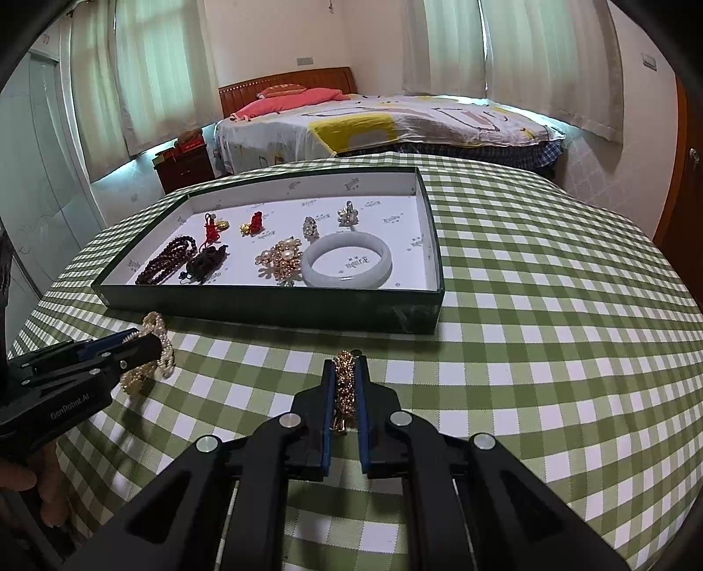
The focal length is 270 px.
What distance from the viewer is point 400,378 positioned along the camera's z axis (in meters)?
0.136

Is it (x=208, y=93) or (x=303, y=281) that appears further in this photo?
(x=208, y=93)

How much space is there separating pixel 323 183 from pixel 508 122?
112.9cm

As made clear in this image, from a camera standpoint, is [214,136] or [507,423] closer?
[507,423]

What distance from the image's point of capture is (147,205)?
1932mm

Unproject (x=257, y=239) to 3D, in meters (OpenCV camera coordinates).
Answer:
(-0.087, -0.063, 0.259)

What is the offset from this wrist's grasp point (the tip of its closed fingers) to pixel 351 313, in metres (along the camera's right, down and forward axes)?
(0.003, -0.030, 0.020)

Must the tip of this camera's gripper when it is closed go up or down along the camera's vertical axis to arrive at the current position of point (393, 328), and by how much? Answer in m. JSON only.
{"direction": "up", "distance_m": 0.021}

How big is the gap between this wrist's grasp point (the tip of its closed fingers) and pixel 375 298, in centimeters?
4.2

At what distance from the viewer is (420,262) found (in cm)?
20.1

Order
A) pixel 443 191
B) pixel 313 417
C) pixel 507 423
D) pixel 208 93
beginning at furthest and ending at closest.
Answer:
pixel 208 93 → pixel 443 191 → pixel 507 423 → pixel 313 417

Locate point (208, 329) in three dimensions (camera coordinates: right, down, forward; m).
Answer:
(-0.097, 0.020, 0.178)

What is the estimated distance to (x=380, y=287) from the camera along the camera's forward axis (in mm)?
187

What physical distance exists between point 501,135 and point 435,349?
104.0 cm

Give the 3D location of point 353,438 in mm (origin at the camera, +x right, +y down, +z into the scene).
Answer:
(5, 65, 116)

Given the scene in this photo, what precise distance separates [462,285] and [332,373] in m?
0.122

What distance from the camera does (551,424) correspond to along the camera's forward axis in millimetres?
98

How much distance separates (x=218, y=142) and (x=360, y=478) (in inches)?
95.08

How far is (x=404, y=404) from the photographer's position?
12.5 cm

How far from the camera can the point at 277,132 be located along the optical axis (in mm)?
628

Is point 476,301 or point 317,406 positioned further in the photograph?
point 476,301

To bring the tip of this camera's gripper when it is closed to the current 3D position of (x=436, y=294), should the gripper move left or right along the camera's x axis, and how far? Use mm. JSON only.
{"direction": "right", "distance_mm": 45}

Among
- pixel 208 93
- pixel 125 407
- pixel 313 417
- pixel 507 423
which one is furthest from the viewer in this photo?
pixel 208 93

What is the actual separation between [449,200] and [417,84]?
203.5 centimetres

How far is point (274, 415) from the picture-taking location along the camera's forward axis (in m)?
0.129

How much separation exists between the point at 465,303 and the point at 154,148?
2.684m

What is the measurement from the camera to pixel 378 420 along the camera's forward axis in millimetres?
81
